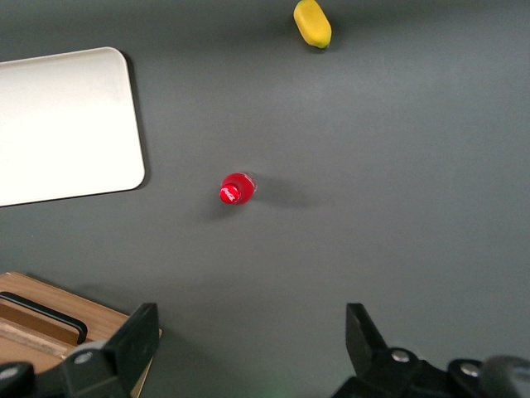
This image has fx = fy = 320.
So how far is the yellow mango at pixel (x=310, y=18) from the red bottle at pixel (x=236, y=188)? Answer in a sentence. My estimate is 32.2 cm.
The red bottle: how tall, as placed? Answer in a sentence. It stands 15.8 cm high.
